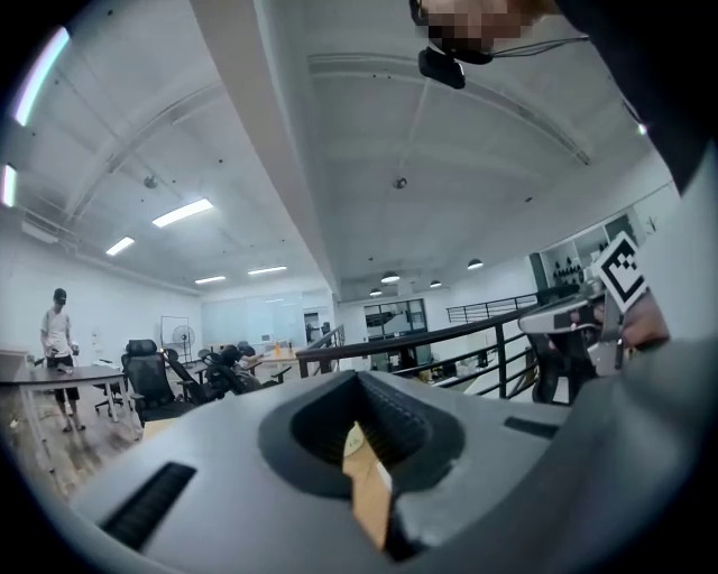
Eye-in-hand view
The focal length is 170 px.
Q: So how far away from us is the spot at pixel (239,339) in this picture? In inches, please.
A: 183.3 inches, roughly.
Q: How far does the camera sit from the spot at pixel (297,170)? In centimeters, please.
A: Somewhere near 93.9 centimeters.
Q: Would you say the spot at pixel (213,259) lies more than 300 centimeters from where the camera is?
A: yes
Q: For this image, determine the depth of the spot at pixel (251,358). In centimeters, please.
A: 196.1 centimeters.
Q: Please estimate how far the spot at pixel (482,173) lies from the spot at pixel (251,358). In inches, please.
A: I get 206.0 inches.
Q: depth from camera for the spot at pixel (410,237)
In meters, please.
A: 5.234 meters from the camera.
